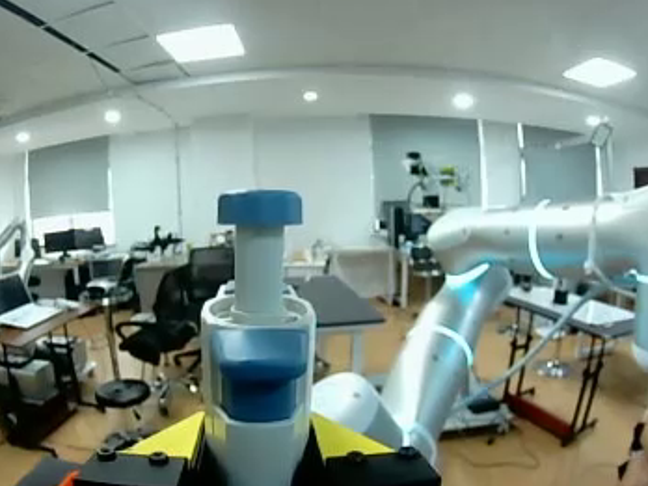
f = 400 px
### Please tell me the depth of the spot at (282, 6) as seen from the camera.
2.31m.

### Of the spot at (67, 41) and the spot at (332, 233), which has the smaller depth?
The spot at (67, 41).

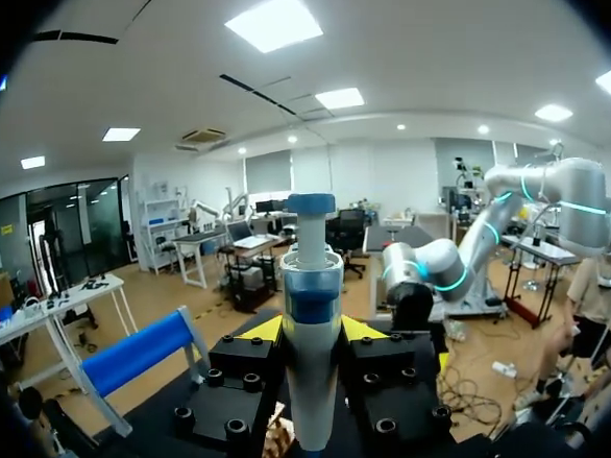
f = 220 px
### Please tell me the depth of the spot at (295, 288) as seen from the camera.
0.08m.

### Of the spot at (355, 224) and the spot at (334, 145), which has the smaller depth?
The spot at (355, 224).

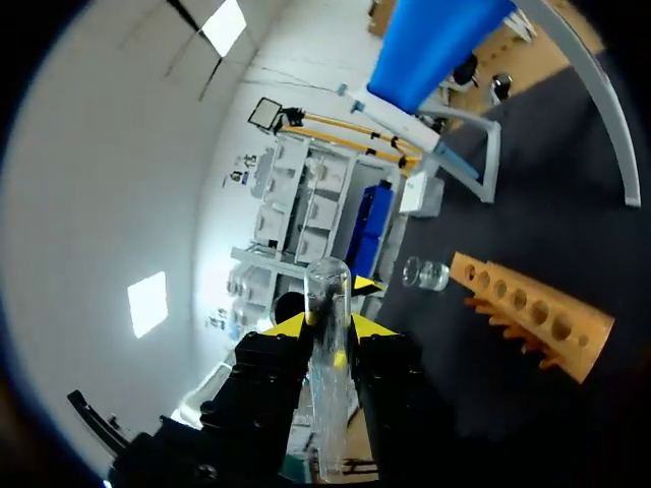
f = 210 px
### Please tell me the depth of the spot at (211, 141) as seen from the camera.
2.16m.

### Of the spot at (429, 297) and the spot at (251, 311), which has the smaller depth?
The spot at (429, 297).

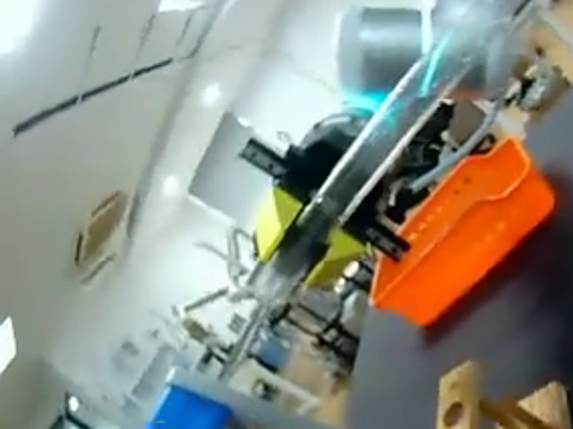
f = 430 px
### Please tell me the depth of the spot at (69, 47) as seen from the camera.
2.19m.

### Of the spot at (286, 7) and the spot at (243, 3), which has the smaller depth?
The spot at (243, 3).

